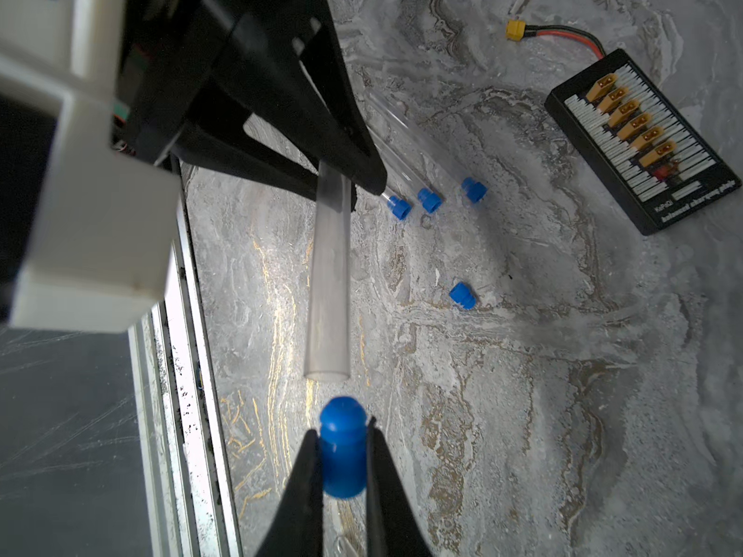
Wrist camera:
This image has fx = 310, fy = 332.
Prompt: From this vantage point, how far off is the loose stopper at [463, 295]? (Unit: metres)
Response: ~0.272 metres

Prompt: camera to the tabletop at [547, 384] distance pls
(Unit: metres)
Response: ~0.260 metres

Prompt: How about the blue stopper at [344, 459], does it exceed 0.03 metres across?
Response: no

